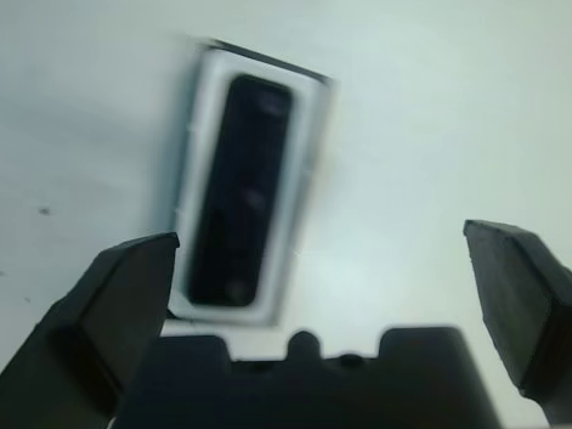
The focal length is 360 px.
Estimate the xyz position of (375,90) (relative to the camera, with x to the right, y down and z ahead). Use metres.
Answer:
(0.043, -0.059, 0.176)

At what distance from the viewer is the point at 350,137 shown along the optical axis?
175 mm

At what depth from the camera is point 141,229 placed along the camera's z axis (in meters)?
0.158

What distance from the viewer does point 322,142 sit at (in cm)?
17.2

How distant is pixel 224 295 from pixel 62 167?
7.9 centimetres

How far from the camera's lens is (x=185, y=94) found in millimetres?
156

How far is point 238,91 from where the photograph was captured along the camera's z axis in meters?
0.140

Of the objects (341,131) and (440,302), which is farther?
(440,302)

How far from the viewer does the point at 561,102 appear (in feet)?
0.678

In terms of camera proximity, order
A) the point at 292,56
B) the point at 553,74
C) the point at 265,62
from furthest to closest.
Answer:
the point at 553,74 > the point at 292,56 > the point at 265,62

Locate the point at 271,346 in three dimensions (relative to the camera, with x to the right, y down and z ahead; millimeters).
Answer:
(-8, 67, 179)

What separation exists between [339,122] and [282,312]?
9.7 centimetres

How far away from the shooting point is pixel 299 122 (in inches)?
5.82

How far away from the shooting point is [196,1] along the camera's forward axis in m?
0.152

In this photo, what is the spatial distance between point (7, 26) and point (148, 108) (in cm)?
5.2

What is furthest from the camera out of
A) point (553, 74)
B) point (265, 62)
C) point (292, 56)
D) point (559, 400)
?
point (553, 74)

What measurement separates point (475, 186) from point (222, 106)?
0.475 ft

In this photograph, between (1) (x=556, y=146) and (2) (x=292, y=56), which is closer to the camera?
(2) (x=292, y=56)

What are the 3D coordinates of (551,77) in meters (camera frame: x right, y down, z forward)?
(0.152, -0.079, 0.202)

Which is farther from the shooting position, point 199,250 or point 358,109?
point 358,109

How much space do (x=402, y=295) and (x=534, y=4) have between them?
6.79 inches

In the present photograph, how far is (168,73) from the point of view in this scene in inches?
6.03
